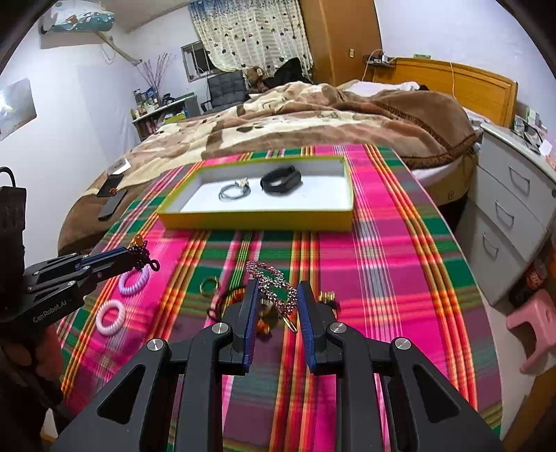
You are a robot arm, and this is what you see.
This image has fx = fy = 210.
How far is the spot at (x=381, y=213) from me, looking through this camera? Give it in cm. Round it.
approx. 26 cm
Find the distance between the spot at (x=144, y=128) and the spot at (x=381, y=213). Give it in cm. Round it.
approx. 280 cm
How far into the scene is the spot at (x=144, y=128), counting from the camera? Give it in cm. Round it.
approx. 203 cm
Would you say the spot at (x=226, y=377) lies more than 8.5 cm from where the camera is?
yes
